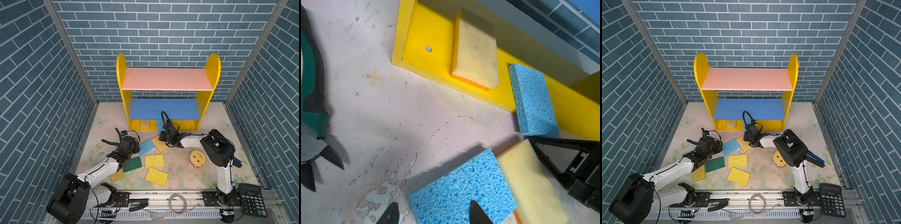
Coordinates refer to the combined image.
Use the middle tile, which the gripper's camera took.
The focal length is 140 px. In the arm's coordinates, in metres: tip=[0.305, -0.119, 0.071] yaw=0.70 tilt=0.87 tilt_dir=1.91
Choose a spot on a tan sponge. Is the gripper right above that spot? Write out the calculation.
Tan sponge: pixel (476, 52)
Spot straight below the gripper: (411, 198)
Gap right in the image ≈ 0.081 m
Gap up in the image ≈ 0.176 m
Image right, in the arm's axes = (cos(yaw), sin(yaw)) = (cos(0.70), sin(0.70)) = (0.765, 0.644)
Image up, in the arm's axes = (-sin(yaw), cos(yaw)) = (-0.644, 0.765)
Move = gap right · image right + gap up · image up = 0.081 · (0.765, 0.644) + 0.176 · (-0.644, 0.765) = (-0.051, 0.187) m
Target = tip + move = (0.305, -0.119) + (-0.051, 0.187) = (0.254, 0.068) m
Distance to move = √((-0.051)² + 0.187²) = 0.194 m
Lined up (within 0.02 m)? 0.194 ≥ 0.02, so no
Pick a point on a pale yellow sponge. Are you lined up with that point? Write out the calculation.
Pale yellow sponge: pixel (534, 184)
Spot straight below the gripper: (411, 198)
Gap right in the image ≈ 0.171 m
Gap up in the image ≈ 0.008 m
Image right, in the arm's axes = (cos(yaw), sin(yaw)) = (cos(0.70), sin(0.70)) = (0.765, 0.644)
Image up, in the arm's axes = (-sin(yaw), cos(yaw)) = (-0.644, 0.765)
Move = gap right · image right + gap up · image up = 0.171 · (0.765, 0.644) + 0.008 · (-0.644, 0.765) = (0.126, 0.116) m
Target = tip + move = (0.305, -0.119) + (0.126, 0.116) = (0.431, -0.003) m
Distance to move = √(0.126² + 0.116²) = 0.171 m
Lined up (within 0.02 m)? 0.171 ≥ 0.02, so no
